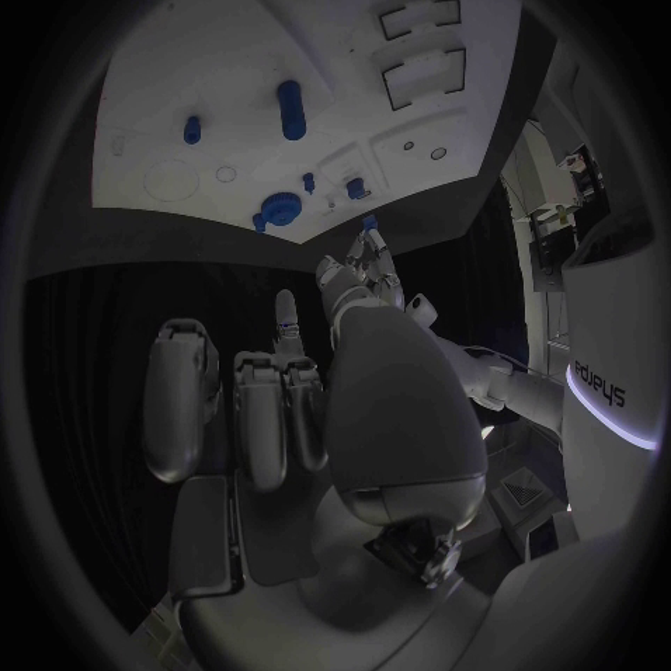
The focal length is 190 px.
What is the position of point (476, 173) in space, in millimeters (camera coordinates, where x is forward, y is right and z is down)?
(226, 244, -222)

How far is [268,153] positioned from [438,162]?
224 mm

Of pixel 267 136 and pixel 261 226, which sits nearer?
pixel 267 136

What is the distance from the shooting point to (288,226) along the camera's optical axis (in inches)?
12.92

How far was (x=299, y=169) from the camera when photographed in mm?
193

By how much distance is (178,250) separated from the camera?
10.25 inches

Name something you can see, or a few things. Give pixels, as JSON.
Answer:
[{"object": "task board", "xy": [209, 111]}, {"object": "smaller blue peg", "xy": [193, 131]}, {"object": "blue cylinder", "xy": [291, 108]}]

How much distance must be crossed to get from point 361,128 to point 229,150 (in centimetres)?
13.1

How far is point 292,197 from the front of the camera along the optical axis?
0.24 m

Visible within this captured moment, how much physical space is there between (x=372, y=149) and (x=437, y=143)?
83 millimetres

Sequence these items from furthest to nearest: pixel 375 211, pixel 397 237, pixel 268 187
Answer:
pixel 397 237 → pixel 375 211 → pixel 268 187

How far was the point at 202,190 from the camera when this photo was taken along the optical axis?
164mm

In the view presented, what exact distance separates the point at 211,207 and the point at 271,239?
0.17 metres

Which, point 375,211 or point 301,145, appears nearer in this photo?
point 301,145

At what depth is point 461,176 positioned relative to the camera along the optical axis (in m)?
0.24

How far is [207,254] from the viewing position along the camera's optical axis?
0.32 meters

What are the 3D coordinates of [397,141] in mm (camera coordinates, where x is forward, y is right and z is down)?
(166, 72, -176)

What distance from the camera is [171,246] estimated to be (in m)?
0.24
